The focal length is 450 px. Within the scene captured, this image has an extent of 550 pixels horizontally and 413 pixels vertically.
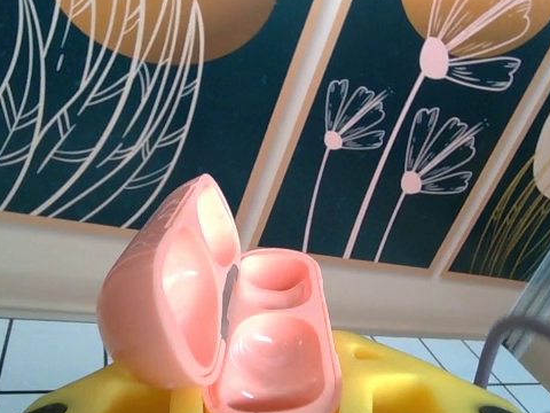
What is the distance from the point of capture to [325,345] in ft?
0.249

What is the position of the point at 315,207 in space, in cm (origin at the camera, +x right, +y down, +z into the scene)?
(5.4, 0.0, 60.7)

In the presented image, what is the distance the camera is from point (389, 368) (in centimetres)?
7.3

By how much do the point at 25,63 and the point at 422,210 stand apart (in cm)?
54.0

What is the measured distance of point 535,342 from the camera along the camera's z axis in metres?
0.860

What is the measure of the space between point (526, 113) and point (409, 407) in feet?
2.271

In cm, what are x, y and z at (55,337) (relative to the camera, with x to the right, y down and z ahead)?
(-24.1, 14.4, 49.6)

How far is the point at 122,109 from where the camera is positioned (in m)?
0.466

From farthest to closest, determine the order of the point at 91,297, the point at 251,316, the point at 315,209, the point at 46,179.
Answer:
the point at 315,209 > the point at 91,297 > the point at 46,179 > the point at 251,316

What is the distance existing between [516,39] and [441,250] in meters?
0.326

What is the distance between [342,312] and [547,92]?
44.1 centimetres

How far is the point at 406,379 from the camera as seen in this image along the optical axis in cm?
7.1

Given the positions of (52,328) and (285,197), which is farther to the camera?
(285,197)

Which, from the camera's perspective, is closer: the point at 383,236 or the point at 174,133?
the point at 174,133

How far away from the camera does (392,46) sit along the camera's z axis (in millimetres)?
531

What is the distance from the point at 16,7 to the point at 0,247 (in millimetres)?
255

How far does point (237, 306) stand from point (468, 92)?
1.967ft

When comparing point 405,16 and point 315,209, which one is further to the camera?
point 315,209

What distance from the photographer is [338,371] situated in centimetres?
7.1

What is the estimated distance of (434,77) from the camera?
1.873ft

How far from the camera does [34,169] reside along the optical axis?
46.6 cm

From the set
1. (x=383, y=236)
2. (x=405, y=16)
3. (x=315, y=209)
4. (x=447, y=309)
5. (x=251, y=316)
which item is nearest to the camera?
(x=251, y=316)

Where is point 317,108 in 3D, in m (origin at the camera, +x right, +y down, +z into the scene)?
(0.051, -0.117, 0.539)
